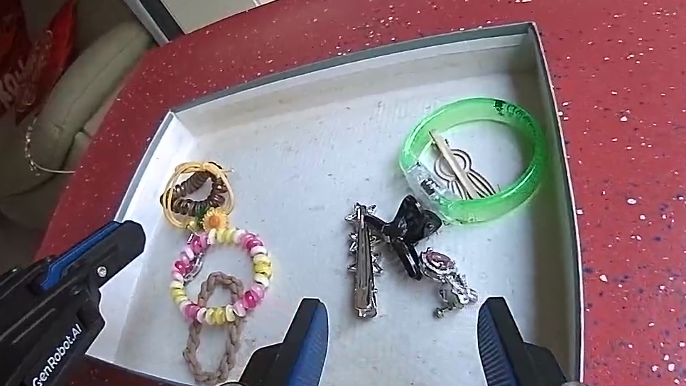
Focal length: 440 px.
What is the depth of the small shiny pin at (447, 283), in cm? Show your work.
True size ~ 2.9 cm
Endpoints: (433, 248), (458, 308)
Size in pixels = sqrt((458 - 433)**2 + (308 - 248)**2) = 65 px
Depth = focal length * true size / size in pixels = 440 * 2.9 / 65 = 19.6 cm
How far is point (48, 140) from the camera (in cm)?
82.6
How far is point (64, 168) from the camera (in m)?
0.920
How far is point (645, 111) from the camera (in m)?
0.215
